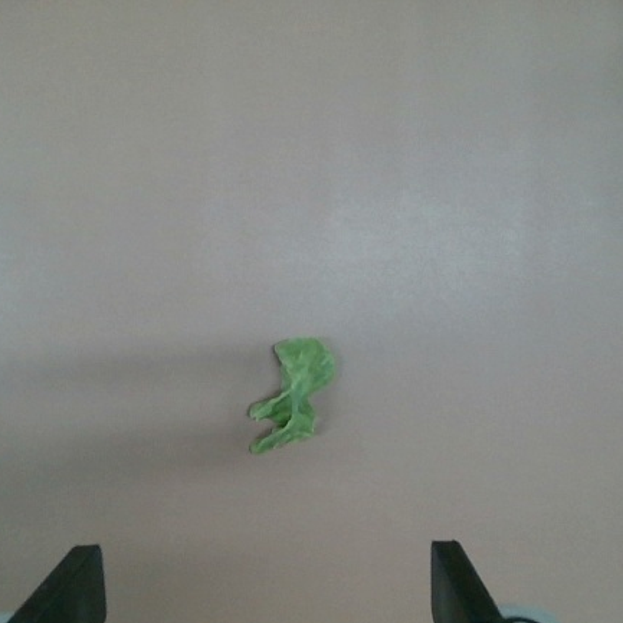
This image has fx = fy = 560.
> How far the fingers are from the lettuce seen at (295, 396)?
40.0 centimetres
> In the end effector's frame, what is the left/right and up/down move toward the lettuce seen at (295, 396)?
right 0.4 centimetres; down 3.6 centimetres
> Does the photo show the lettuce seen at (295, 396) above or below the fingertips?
above
